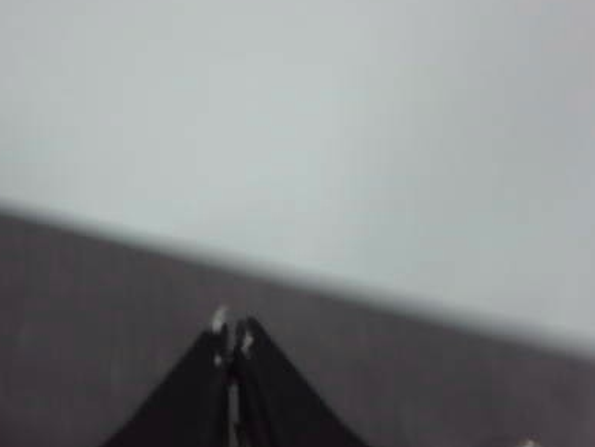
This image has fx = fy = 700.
**depth of point [192, 264]**
31.7 in

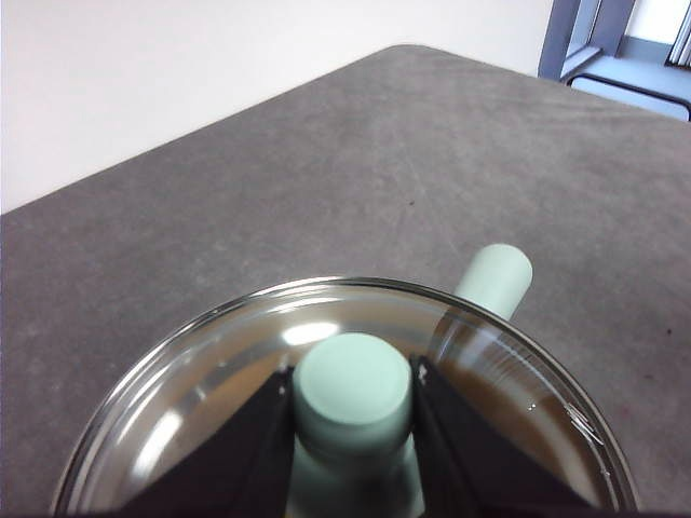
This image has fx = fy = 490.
**depth of point [619, 274]**
16.7 in

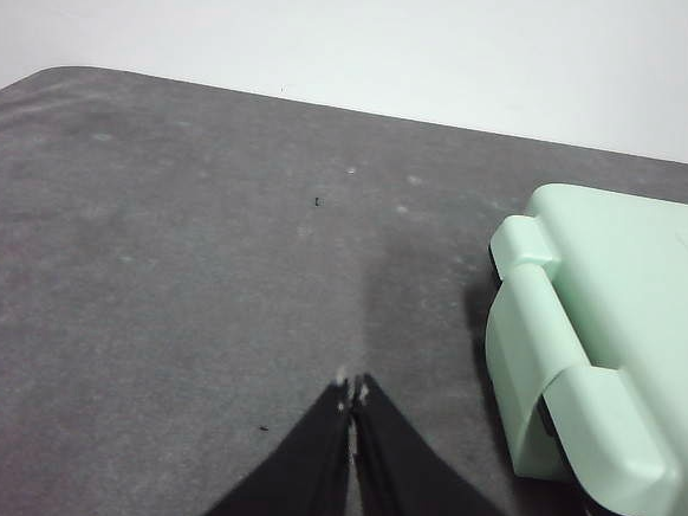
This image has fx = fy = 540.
**depth of point [160, 387]**
10.5 in

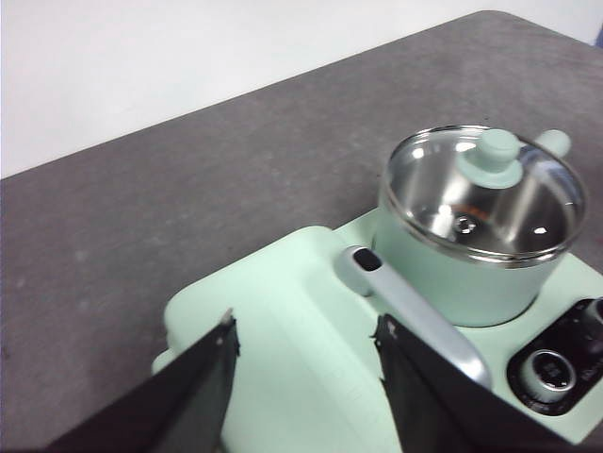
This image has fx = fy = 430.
**depth of point [288, 419]**
11.0 in

